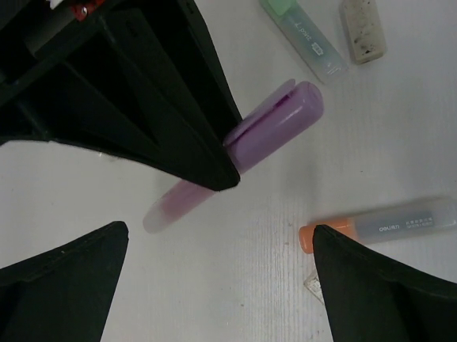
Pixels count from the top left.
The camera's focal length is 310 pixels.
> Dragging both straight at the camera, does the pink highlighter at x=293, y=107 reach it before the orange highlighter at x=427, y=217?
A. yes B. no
A. yes
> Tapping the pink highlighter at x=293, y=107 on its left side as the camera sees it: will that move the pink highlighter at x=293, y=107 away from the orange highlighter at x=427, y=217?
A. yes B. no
B. no
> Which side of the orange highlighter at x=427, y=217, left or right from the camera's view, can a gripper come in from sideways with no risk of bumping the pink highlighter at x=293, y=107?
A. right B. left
A. right
